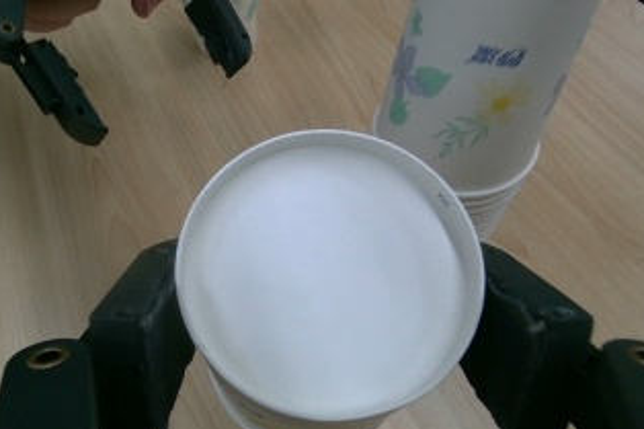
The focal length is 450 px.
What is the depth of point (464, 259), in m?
0.082
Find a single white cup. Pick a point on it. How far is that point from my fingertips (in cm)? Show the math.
Where the fingertips would meet: at (317, 271), depth: about 11.2 cm
Single white cup: at (331, 278), depth: about 8.2 cm
Ahead = object depth - fingertip depth = 8.2 - 11.2 = -3.0 cm
Right of the fingertips: about 0.0 cm
Down from the fingertips: about -0.1 cm
Distance = sqrt(ahead^2 + right^2 + down^2) = sqrt((-3.0)^2 + 0.0^2 + (-0.1)^2) = 3.0 cm
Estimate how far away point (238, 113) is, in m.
0.350
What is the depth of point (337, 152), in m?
0.089
